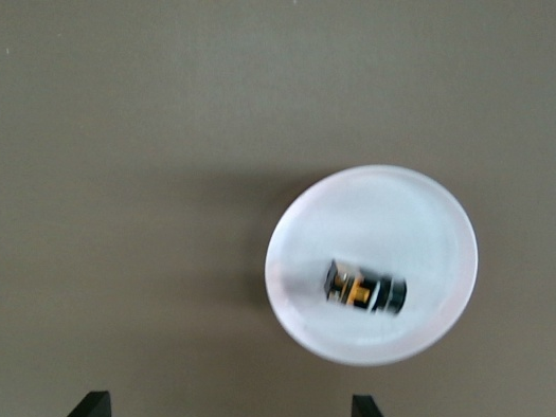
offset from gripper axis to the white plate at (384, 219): 12 centimetres right; 7 centimetres up
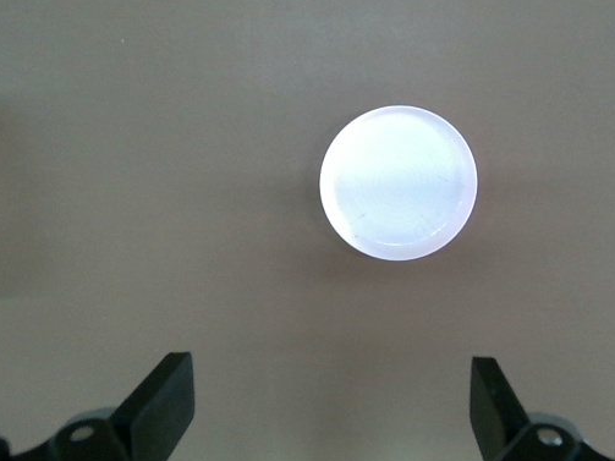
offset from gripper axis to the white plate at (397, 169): 5 centimetres right; 4 centimetres up
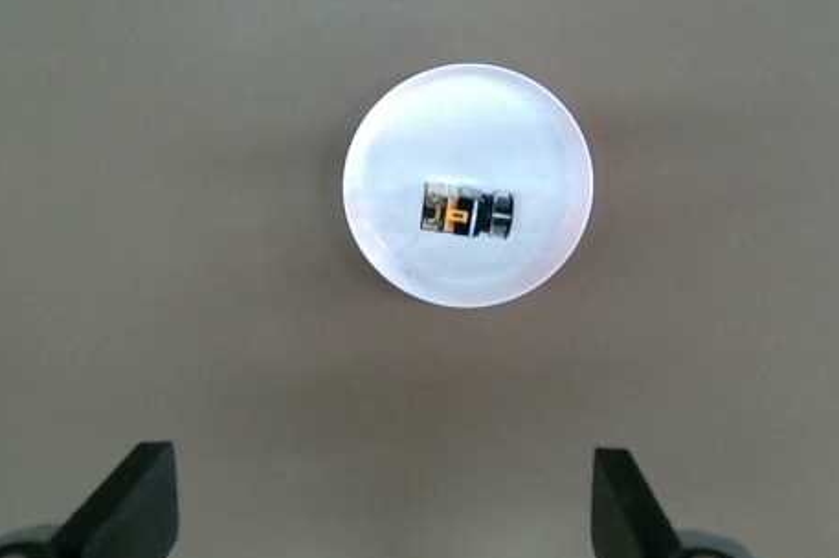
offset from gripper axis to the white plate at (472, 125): 4 centimetres right; 8 centimetres up
